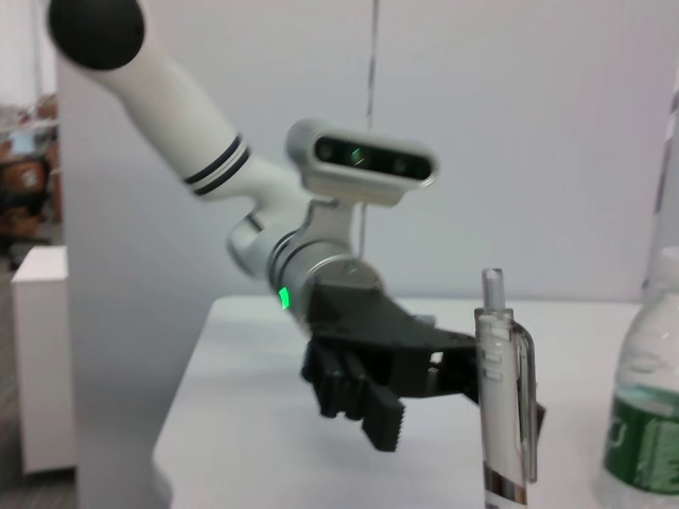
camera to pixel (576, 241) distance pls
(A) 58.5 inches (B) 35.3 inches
B
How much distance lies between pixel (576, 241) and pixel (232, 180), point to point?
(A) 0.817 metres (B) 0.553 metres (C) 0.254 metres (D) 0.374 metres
B
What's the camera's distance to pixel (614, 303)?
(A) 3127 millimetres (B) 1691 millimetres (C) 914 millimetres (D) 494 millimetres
C
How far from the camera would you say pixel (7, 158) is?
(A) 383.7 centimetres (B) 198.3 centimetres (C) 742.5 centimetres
A
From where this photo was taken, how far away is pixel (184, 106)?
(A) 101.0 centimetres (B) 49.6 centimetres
B
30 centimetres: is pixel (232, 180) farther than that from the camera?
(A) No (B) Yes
B
